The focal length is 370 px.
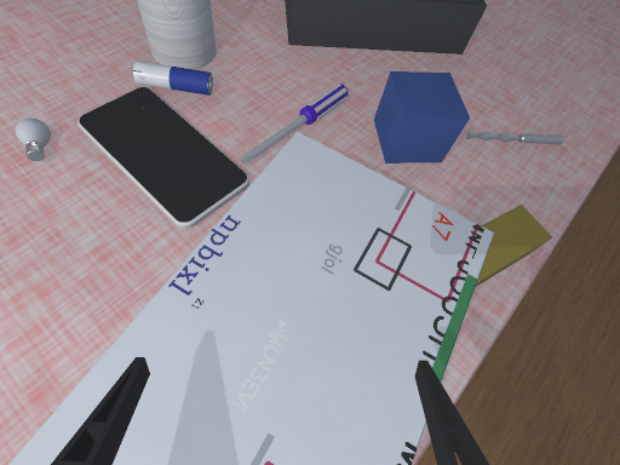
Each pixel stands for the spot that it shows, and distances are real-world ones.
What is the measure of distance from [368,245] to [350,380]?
70 mm

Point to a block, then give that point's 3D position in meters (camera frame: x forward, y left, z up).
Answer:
(511, 241), at (0.280, -0.152, -0.007)

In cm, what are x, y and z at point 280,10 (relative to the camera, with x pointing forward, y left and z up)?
(45.2, 3.6, 27.2)

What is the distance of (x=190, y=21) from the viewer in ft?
1.120

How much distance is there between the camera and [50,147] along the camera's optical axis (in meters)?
0.315

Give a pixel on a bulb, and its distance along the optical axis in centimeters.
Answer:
(33,137), 29.5 centimeters

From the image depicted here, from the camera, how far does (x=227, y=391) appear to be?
15.6cm

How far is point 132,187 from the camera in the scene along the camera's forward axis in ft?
0.999

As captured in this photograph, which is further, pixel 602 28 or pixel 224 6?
pixel 602 28

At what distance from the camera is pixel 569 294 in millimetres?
1268

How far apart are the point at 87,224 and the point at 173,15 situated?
0.200 m

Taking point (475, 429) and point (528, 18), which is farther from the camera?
point (475, 429)

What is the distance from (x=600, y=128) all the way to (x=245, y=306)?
0.449m

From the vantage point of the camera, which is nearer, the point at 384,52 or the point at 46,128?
the point at 46,128

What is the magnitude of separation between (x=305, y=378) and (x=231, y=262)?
0.216 feet

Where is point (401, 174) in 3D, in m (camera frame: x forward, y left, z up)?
(0.344, -0.085, 0.053)

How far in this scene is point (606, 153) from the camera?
15.42 inches

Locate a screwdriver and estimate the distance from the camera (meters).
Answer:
[306, 118], 0.350 meters

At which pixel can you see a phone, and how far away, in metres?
(165, 156), 0.313 metres

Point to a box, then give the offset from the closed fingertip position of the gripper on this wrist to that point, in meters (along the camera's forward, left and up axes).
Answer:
(292, 326), offset (0.044, -0.002, 0.003)

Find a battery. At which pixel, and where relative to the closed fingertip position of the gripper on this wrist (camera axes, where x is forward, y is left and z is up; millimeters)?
[173,78], offset (219, 118, 192)

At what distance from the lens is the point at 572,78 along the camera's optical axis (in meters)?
0.452

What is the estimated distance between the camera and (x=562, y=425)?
41.50 inches
